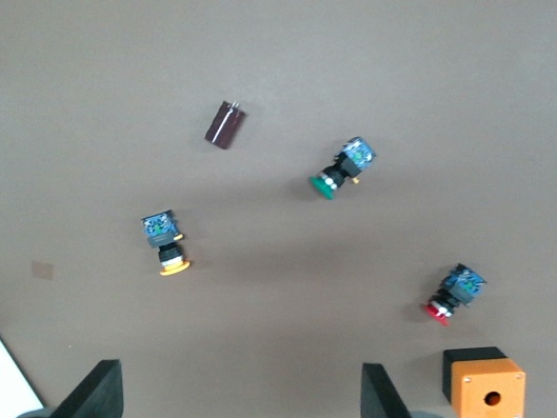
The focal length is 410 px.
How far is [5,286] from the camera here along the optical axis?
21.50 inches

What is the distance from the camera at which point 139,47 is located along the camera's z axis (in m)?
0.490

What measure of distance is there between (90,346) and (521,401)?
1.889 ft

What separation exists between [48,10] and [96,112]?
0.127m

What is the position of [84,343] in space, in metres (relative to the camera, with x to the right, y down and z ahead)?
(-0.273, 0.190, 0.561)

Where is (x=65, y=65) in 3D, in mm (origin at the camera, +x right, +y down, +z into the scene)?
(-259, -174, 495)

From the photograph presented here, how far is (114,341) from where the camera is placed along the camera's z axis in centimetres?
56.0

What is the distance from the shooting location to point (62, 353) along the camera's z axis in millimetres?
564

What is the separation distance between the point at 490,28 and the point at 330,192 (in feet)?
0.875

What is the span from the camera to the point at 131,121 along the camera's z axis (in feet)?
1.660

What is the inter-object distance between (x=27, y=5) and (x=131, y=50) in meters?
0.130

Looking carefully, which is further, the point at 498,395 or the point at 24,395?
the point at 24,395

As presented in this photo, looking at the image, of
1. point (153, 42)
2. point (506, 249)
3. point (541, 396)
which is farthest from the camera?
point (541, 396)

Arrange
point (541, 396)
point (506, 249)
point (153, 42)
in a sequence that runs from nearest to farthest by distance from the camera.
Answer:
point (153, 42) < point (506, 249) < point (541, 396)

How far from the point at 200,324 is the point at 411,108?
39.3cm

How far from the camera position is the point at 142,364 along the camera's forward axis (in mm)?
566

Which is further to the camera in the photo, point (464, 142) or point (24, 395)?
point (24, 395)

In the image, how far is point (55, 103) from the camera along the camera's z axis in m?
0.502

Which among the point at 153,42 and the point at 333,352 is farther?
the point at 333,352

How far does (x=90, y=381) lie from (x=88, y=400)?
12 millimetres

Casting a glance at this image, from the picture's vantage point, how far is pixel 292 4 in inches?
18.94

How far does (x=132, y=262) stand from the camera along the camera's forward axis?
0.539 meters

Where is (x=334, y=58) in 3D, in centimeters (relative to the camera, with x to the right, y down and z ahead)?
(6.6, -17.9, 49.2)
